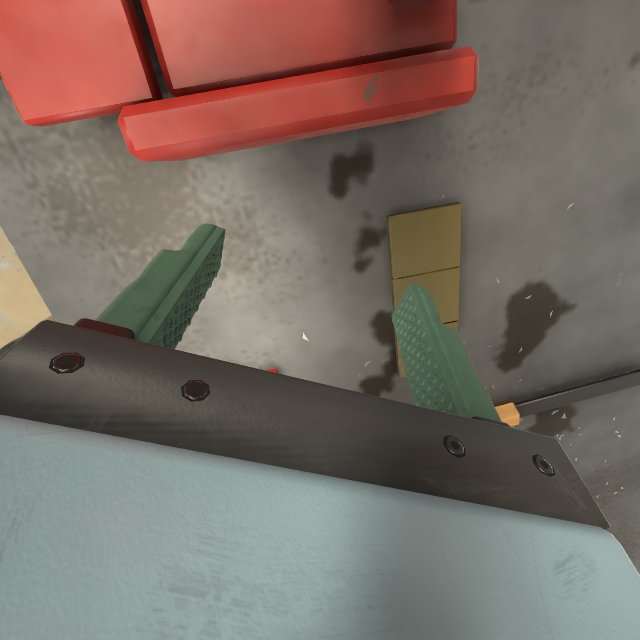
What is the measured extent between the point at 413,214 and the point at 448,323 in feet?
0.362

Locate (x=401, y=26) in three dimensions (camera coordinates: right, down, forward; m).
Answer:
(0.042, -0.152, 0.174)

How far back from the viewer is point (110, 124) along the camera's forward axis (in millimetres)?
228

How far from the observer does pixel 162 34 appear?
165 millimetres

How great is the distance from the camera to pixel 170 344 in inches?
3.85

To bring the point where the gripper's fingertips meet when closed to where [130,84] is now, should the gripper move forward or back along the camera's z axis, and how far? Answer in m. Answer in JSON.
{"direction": "forward", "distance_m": 0.021}

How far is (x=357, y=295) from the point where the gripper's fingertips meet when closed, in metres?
0.155

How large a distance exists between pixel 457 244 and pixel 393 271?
0.058 meters

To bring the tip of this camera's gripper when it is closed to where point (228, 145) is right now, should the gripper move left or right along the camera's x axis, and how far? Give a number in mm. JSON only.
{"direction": "left", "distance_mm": 44}

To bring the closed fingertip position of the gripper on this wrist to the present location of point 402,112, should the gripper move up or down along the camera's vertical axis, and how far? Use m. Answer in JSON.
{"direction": "up", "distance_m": 0.087}

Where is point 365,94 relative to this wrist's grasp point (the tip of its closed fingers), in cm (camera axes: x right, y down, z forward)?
(2.4, -9.0, 1.2)

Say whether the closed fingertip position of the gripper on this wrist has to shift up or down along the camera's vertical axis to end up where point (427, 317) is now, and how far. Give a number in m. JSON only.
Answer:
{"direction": "down", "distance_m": 0.019}

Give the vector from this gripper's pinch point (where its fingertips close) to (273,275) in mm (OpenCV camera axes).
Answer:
(-38, -18, 134)

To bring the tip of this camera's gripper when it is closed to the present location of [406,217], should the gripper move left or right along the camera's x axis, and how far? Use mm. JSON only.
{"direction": "right", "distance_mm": 71}

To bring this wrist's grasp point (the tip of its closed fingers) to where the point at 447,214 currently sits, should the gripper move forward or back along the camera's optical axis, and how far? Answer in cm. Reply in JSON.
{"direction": "forward", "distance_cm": 12.0}

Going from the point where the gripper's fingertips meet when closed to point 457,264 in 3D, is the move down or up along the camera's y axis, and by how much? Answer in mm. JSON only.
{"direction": "up", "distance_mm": 28}

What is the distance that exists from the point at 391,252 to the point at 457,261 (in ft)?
0.197

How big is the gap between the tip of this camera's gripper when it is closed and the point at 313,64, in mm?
117

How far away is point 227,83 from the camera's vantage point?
0.177m

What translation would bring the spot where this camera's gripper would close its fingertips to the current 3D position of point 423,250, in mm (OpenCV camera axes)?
(89, -38, 131)
